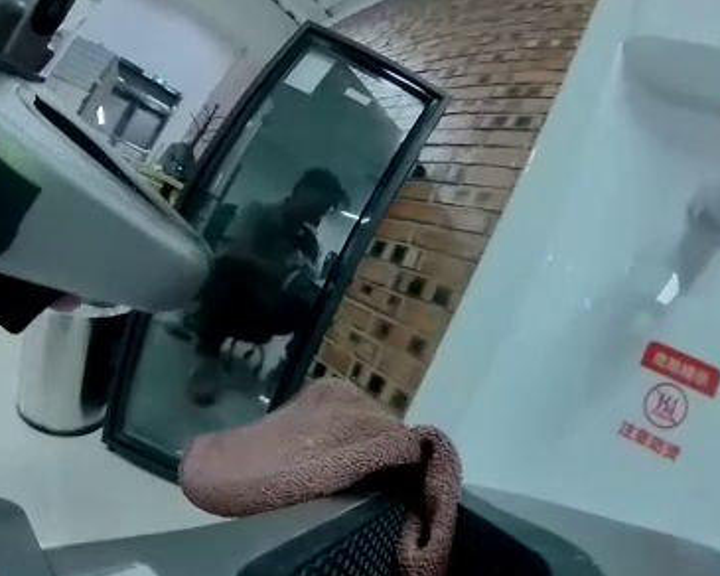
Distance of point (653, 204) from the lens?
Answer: 9.8 centimetres.
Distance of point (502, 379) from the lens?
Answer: 10.6 centimetres.
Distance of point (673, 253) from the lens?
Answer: 8.7 centimetres.
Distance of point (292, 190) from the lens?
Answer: 60.4 centimetres.
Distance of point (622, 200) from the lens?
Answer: 10.8 centimetres.
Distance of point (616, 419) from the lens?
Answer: 8.2 centimetres.
